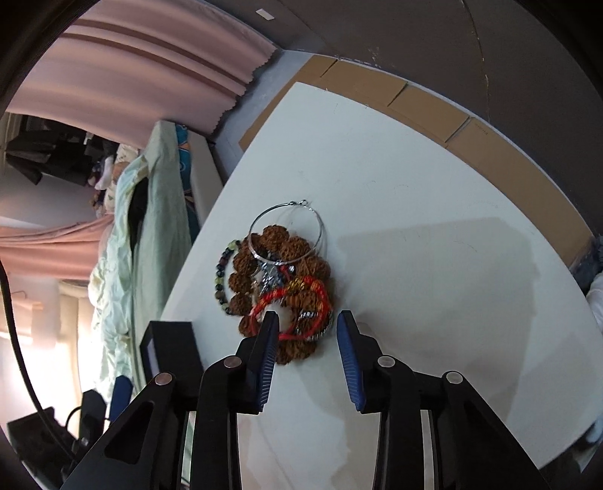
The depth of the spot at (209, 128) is 130.5cm.
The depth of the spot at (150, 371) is 25.8cm.
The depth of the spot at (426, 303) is 10.2cm.
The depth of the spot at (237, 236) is 22.0cm.
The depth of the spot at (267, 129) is 21.1cm.
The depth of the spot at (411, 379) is 6.5cm.
